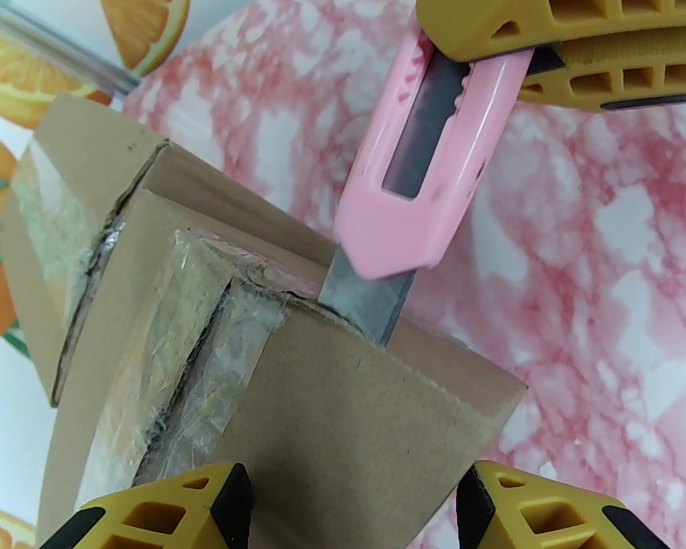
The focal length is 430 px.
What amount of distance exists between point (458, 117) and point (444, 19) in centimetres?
1.9

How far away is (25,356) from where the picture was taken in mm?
349

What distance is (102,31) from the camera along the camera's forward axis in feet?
1.511

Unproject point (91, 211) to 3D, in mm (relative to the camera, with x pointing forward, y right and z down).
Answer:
(158, -108, -27)

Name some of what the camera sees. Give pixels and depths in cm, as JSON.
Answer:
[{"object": "brown cardboard express box", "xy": [362, 428], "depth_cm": 8.4}, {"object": "pink utility knife", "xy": [410, 198], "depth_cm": 7.7}]

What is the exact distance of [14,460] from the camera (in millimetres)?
294

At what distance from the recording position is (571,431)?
19.7cm

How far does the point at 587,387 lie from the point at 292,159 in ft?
0.885

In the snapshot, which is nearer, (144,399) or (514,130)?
(144,399)

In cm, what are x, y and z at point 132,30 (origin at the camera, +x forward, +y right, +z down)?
(47.8, -30.7, -35.2)

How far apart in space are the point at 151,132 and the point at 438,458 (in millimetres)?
157

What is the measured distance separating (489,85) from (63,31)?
647 mm

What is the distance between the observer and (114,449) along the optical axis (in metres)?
0.112

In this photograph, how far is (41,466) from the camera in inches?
12.58

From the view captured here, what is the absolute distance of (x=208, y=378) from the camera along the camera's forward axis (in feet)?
0.323

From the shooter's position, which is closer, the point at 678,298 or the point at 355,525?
the point at 355,525

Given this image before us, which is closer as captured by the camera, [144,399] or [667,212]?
[144,399]

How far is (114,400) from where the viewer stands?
0.117 meters
